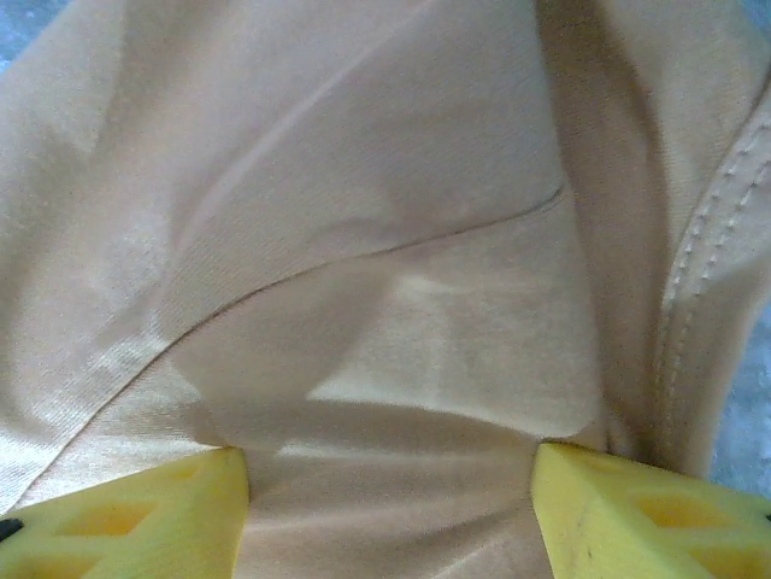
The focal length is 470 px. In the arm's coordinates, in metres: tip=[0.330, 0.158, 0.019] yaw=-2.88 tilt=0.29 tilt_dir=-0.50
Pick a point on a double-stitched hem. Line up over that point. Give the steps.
Double-stitched hem: pixel (711, 230)
Going straight down, the gripper lands at: (396, 456)
Gap right in the picture ≈ 0.053 m
Gap up in the picture ≈ 0.046 m
Picture right, in the arm's axes = (cos(yaw), sin(yaw)) = (cos(-2.88), sin(-2.88)) = (-0.966, -0.259)
Picture up, in the arm's axes = (-sin(yaw), cos(yaw)) = (0.259, -0.966)
Move = gap right × picture right + gap up × picture up = 0.053 × (-0.966, -0.259) + 0.046 × (0.259, -0.966) = (-0.039, -0.058) m
Goal = tip + move = (0.330, 0.158) + (-0.039, -0.058) = (0.291, 0.100) m
Distance to move = √((-0.039)² + (-0.058)²) = 0.070 m
Already lined up (within 0.02 m)? 0.070 ≥ 0.02, so no
